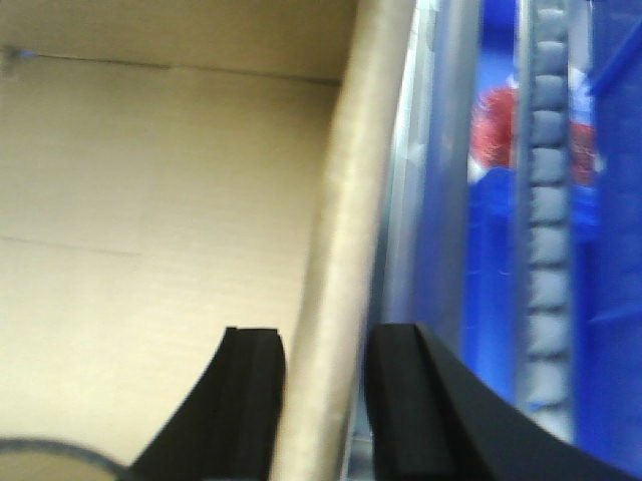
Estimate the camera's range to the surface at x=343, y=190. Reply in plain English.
Looking through the camera, the surface at x=343, y=190 is about 110 millimetres away.

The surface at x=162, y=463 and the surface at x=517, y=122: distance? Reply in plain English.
The direct distance between the surface at x=162, y=463 and the surface at x=517, y=122 works out to 453 millimetres.

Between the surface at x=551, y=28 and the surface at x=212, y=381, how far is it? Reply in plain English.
Between the surface at x=212, y=381 and the surface at x=551, y=28, the distance is 495 millimetres.

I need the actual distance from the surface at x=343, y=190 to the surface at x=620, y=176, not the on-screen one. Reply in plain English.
The Euclidean distance from the surface at x=343, y=190 to the surface at x=620, y=176 measures 322 millimetres.

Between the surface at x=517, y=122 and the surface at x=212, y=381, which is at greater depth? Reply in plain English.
Between the surface at x=517, y=122 and the surface at x=212, y=381, the greater distance from the camera belongs to the surface at x=517, y=122.

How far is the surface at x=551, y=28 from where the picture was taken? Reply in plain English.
Seen from the camera, the surface at x=551, y=28 lies at a depth of 471 millimetres.

